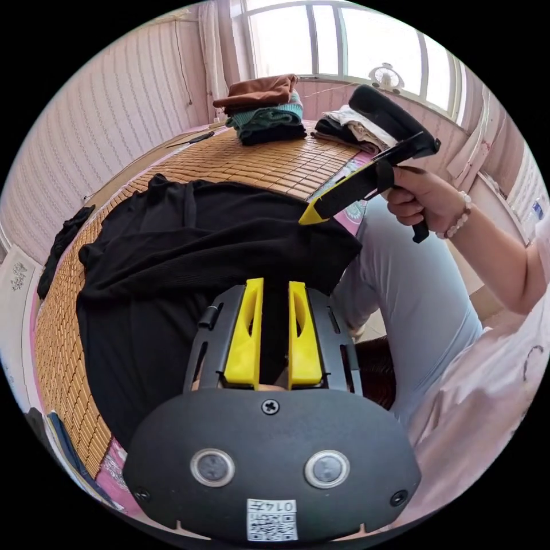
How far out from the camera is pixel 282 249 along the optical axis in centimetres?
21.1

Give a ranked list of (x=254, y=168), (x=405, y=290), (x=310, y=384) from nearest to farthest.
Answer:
(x=310, y=384), (x=405, y=290), (x=254, y=168)

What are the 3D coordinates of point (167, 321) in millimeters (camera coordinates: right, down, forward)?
(-141, 52, 174)

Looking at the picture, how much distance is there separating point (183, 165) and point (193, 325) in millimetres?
659

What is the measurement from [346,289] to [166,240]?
528 mm

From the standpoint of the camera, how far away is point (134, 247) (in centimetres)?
24.8

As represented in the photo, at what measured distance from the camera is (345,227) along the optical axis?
0.816 ft

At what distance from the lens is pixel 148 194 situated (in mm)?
340

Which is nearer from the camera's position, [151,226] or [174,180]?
[151,226]

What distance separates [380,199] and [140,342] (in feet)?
1.640

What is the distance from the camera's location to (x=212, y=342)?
2.84 inches

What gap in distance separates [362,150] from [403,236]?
460mm

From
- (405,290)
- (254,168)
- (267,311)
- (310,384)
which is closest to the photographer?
(310,384)

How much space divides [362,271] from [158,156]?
1.395m

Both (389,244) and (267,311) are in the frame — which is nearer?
(267,311)

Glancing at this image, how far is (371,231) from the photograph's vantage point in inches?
11.44

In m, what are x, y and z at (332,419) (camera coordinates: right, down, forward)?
(0.019, 0.047, 0.041)

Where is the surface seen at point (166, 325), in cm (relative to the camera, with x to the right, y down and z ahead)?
(-14.1, 5.7, 17.2)

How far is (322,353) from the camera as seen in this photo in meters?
0.069

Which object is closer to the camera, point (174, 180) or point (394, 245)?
point (394, 245)

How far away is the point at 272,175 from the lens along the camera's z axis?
0.335 metres

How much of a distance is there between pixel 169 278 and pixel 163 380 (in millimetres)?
131

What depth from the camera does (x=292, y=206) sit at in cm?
25.6
